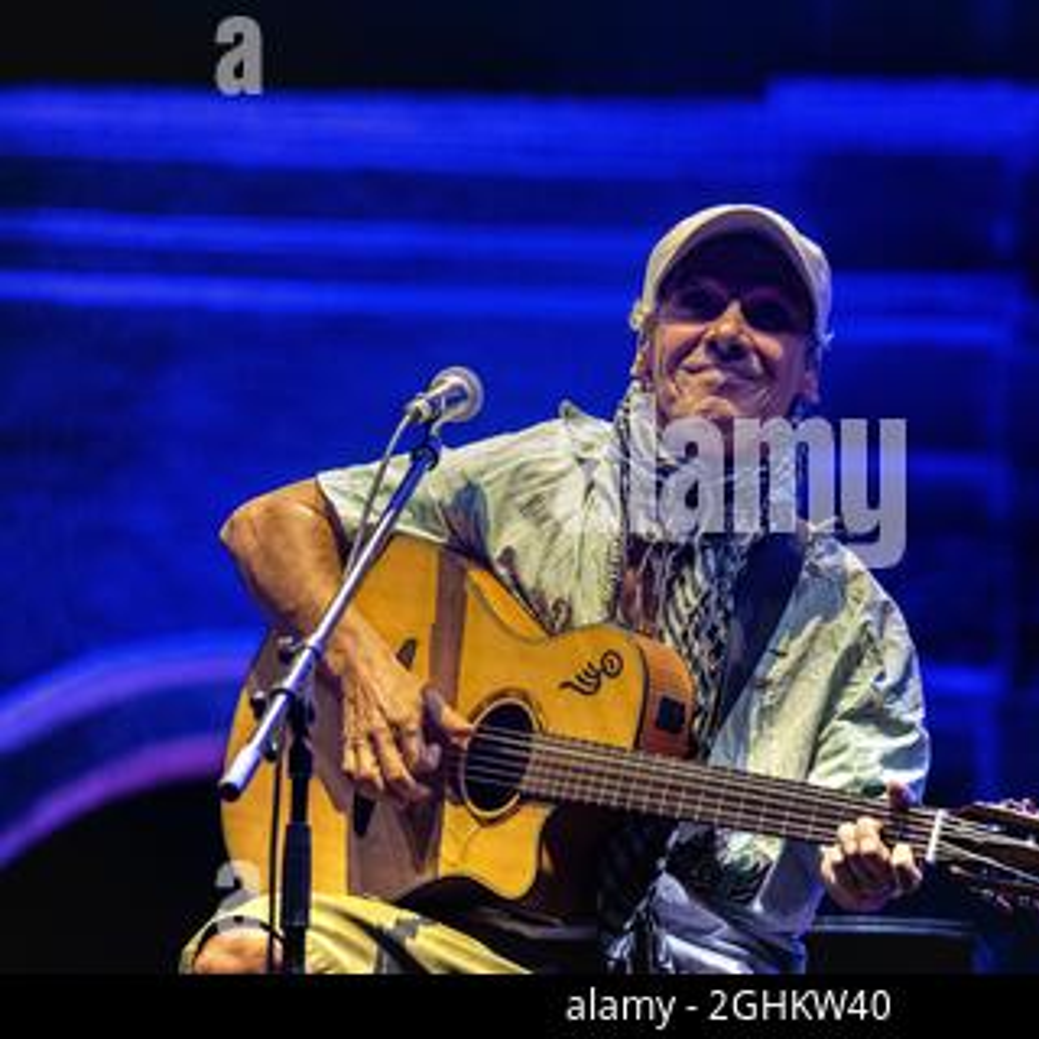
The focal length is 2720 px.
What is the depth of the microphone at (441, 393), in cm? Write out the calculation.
Opposite edges: (408, 405), (482, 404)
Actual size across the line of sight ≈ 14.0 cm
Size in the image = √((482 − 408)² + (405 − 404)²) = 74 px
Depth = focal length × actual size / size in the image = 2720 × 14.0 / 74 = 514.6 cm
